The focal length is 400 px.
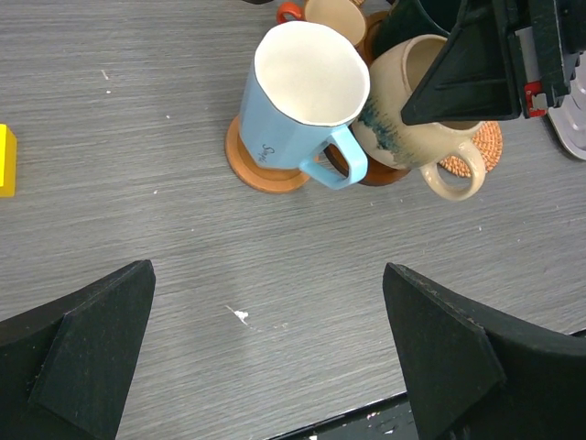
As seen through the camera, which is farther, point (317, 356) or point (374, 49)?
point (374, 49)

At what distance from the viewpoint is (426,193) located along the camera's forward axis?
16.42 inches

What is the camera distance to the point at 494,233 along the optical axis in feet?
1.415

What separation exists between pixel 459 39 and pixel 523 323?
0.674 ft

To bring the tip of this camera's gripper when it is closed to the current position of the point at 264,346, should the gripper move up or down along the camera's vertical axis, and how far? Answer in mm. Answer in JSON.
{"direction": "down", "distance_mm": 87}

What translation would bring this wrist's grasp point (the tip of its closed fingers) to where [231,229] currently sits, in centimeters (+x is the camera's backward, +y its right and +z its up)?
(-19.7, -4.4, 1.0)

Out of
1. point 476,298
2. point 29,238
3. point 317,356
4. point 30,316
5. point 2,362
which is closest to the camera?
point 2,362

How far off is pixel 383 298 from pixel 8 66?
0.389 meters

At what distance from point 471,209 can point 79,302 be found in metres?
0.414

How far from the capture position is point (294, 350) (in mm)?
336

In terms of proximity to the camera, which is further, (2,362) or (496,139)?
(496,139)

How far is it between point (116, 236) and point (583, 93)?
592 mm

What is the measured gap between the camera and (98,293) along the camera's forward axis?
0.338 ft

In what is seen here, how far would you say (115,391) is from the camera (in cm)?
11.1

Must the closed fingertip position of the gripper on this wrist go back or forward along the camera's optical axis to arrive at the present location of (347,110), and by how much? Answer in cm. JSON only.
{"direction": "forward", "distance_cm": 12.1}

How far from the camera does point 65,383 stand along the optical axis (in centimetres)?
8.4

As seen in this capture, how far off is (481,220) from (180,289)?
1.042 ft

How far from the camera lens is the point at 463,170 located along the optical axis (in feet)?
1.421

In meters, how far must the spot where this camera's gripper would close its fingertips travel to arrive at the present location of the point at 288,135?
0.147

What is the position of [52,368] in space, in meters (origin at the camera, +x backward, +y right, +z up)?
(-0.079, -0.050, -0.031)

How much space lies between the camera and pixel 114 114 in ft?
1.117

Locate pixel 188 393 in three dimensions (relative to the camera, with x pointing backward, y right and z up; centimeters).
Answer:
(-30.3, -8.2, -13.5)

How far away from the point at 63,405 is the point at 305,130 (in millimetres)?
214

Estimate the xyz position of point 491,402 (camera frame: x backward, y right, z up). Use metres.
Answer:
(-0.078, 0.039, -0.036)

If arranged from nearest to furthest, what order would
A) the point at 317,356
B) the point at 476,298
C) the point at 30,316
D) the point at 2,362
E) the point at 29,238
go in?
1. the point at 2,362
2. the point at 30,316
3. the point at 29,238
4. the point at 317,356
5. the point at 476,298

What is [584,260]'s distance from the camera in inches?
18.11

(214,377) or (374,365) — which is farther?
(374,365)
